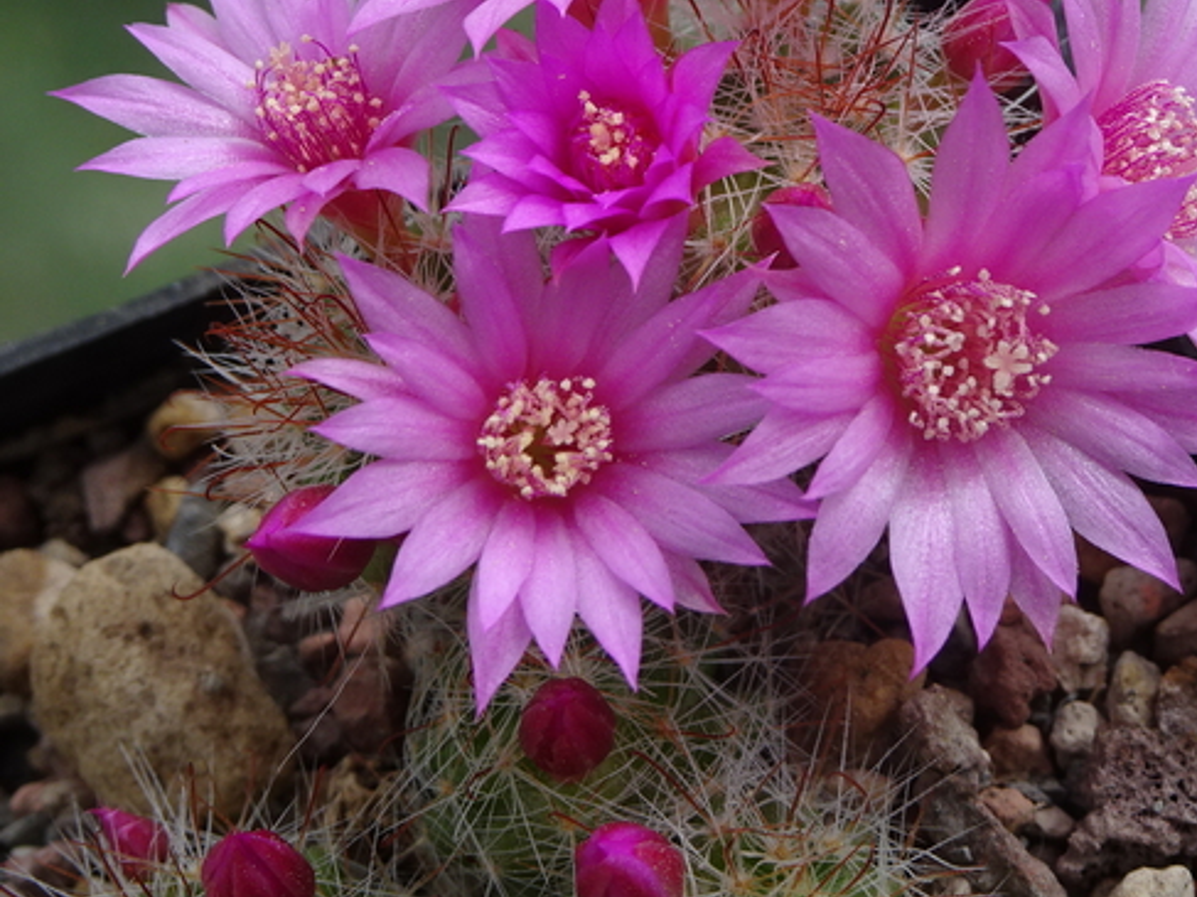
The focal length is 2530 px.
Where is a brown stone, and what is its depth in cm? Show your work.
Position in the image: (153, 686)
Opposite edges: (70, 583), (249, 799)
Size in pixels = √((249 - 70)² + (799 - 583)²) = 281 px
True size ≈ 1.7 cm
Distance from the camera = focal length × true size / size in pixels = 2530 × 1.7 / 281 = 15.3 cm
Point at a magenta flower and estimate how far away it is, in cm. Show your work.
Position in the image: (979, 372)
Opposite edges: (974, 82), (989, 632)
Size in pixels = √((989 - 974)² + (632 - 82)²) = 550 px
True size ≈ 2.5 cm
Distance from the camera = focal length × true size / size in pixels = 2530 × 2.5 / 550 = 11.5 cm
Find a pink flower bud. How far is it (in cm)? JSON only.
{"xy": [306, 549], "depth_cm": 12.1}
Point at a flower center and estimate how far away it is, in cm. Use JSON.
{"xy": [969, 355], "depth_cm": 11.7}
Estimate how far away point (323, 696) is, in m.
0.15
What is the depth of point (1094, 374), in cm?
11.7
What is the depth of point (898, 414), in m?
0.12
